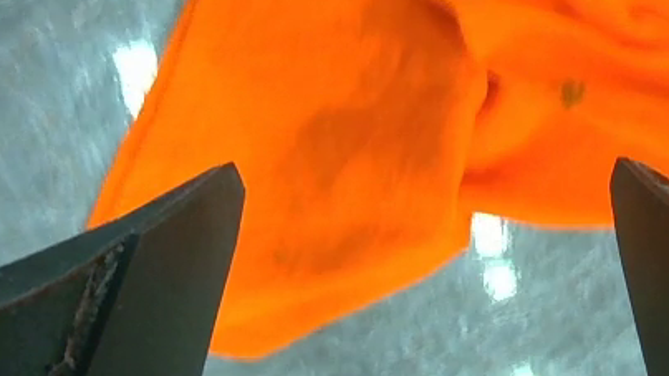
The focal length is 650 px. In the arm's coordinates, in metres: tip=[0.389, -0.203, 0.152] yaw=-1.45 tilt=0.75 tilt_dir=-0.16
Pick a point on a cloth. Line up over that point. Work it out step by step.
Cloth: at (413, 7)
Where the gripper would land: (349, 90)
Gap right in the picture ≈ 0.028 m
Gap up in the picture ≈ 0.035 m
Picture right, in the arm's axes = (cos(yaw), sin(yaw)) = (cos(-1.45), sin(-1.45)) = (0.121, -0.993)
Picture up, in the arm's axes = (-sin(yaw), cos(yaw)) = (0.993, 0.121)
Move = gap right · picture right + gap up · picture up = 0.028 · (0.121, -0.993) + 0.035 · (0.993, 0.121) = (0.038, -0.024) m
Goal = tip + move = (0.389, -0.203) + (0.038, -0.024) = (0.427, -0.227) m
Distance to move = √(0.038² + (-0.024)²) = 0.045 m
Already lined up (within 0.02 m)? 0.045 ≥ 0.02, so no
